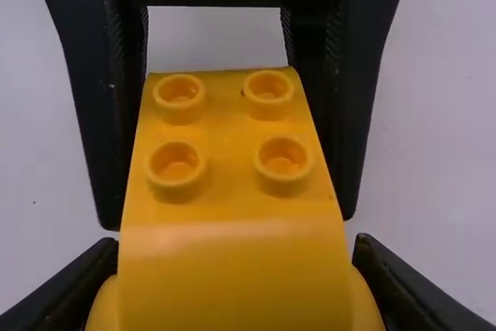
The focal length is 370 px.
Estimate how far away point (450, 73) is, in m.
0.16
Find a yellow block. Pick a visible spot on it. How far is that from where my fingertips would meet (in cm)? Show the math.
Where the fingertips would meet: at (235, 257), depth: about 9.5 cm
Yellow block: at (234, 254), depth: about 5.3 cm
Forward = object depth - fingertip depth = 5.3 - 9.5 = -4.2 cm
Right of the fingertips: about 0.0 cm
Down from the fingertips: about -1.6 cm
Straight-line distance = sqrt(forward^2 + right^2 + down^2) = sqrt((-4.2)^2 + 0.0^2 + (-1.6)^2) = 4.5 cm
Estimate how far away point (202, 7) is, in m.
0.21
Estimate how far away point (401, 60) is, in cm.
17.1
